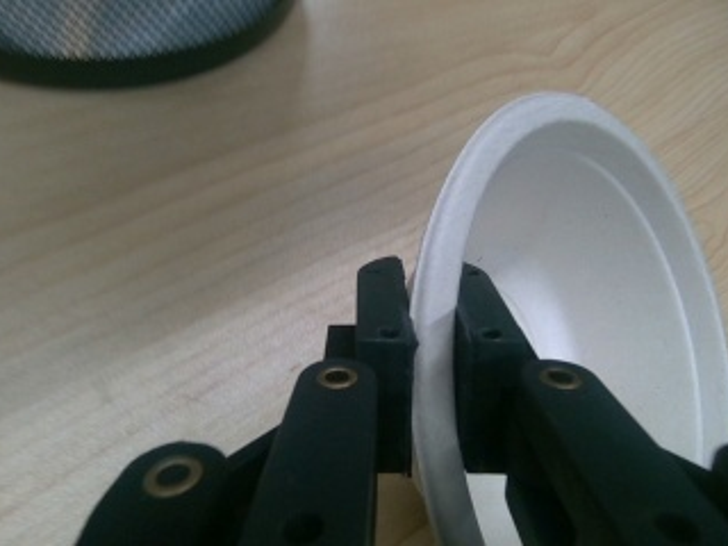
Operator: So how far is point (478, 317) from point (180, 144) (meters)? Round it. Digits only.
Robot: 0.14
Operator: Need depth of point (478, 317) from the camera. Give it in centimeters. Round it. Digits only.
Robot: 8
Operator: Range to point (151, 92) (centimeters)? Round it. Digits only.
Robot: 19
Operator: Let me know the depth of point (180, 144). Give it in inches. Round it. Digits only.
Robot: 7
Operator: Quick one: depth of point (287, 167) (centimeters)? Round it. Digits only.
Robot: 19
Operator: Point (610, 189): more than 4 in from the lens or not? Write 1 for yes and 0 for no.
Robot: 1
